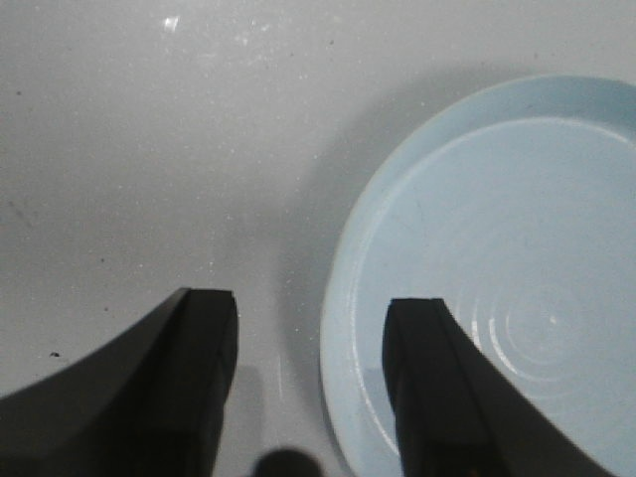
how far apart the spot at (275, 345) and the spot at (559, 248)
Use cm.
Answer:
11.6 cm
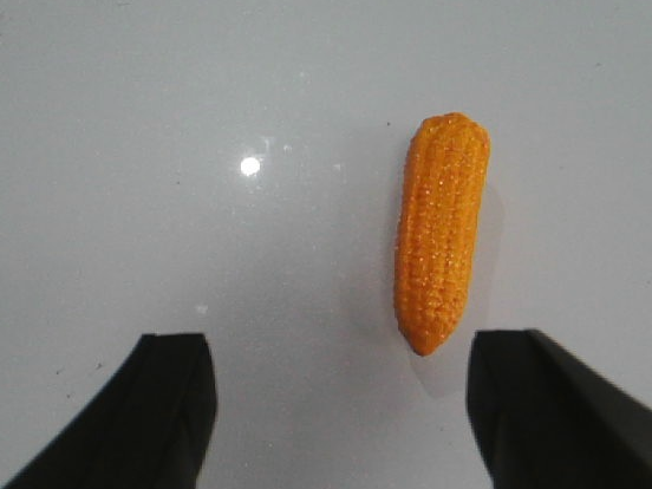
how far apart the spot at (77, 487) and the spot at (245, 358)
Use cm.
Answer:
25.2 cm
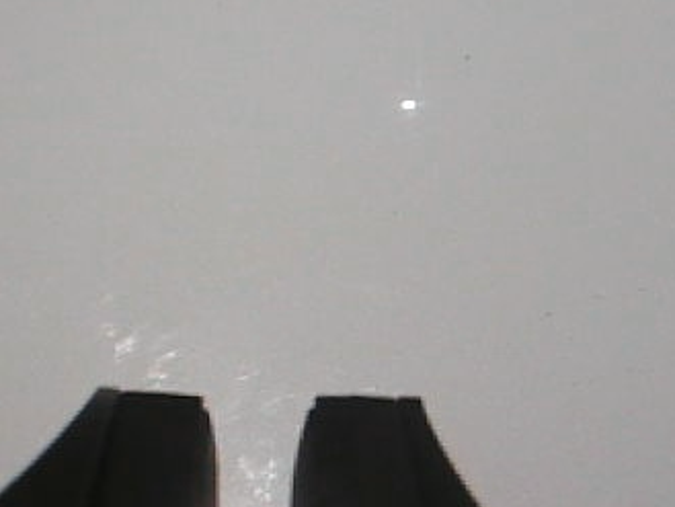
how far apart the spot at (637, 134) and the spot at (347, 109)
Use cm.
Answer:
15.5 cm
